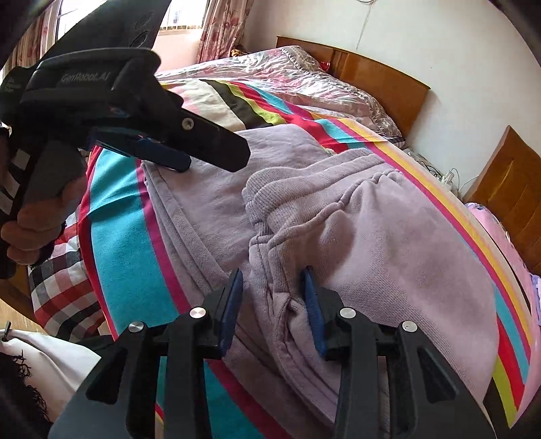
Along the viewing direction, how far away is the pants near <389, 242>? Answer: ~0.111 meters.
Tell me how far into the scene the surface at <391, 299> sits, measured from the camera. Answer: ~0.086 meters.
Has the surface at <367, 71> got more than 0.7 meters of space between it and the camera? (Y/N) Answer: Y.
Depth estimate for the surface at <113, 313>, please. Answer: ~0.113 meters.
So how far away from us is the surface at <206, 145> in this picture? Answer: ~0.085 meters.
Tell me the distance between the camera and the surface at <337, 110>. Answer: ~0.979 meters.
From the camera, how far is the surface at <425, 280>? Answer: ~0.095 meters.
